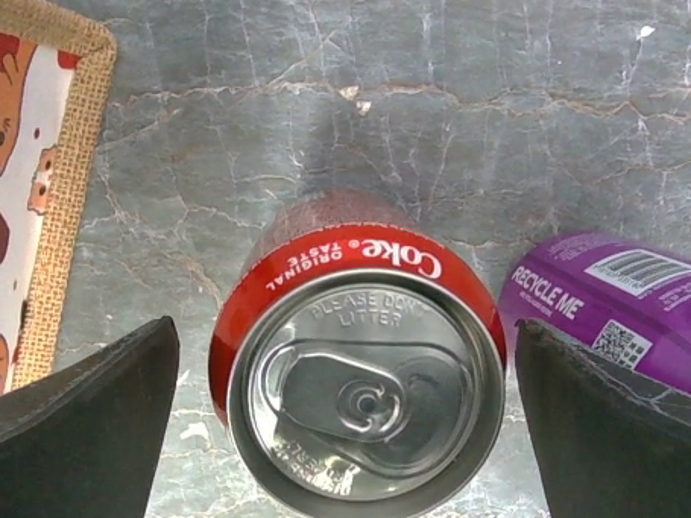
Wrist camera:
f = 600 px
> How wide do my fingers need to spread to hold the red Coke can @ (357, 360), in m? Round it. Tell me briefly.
Side to side, the width of the red Coke can @ (357, 360) is about 0.06 m.
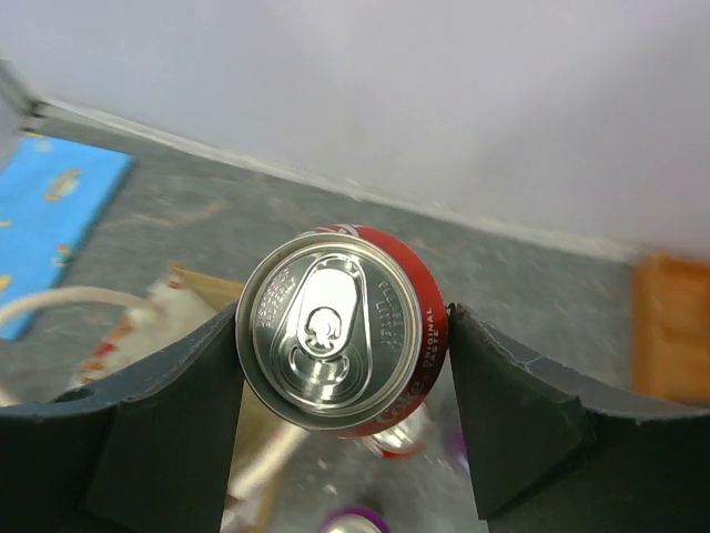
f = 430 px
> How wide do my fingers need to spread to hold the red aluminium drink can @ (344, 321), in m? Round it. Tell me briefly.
Side to side, the width of the red aluminium drink can @ (344, 321) is about 0.06 m.
